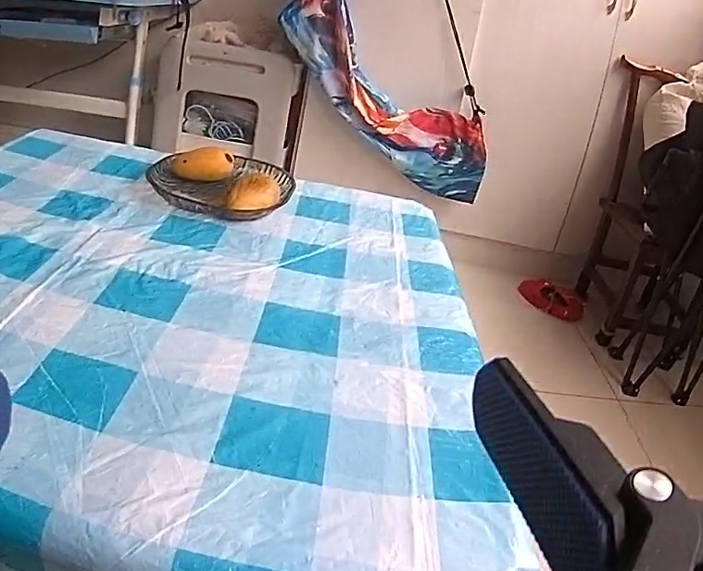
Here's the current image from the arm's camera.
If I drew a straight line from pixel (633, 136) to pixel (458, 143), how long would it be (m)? 0.52 m
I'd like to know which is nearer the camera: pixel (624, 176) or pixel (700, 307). pixel (700, 307)
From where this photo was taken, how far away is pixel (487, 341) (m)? 1.26 m
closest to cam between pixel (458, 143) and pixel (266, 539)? pixel (266, 539)
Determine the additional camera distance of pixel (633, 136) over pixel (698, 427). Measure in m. 0.27 m
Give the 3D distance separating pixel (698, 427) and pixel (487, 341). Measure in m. 0.57 m
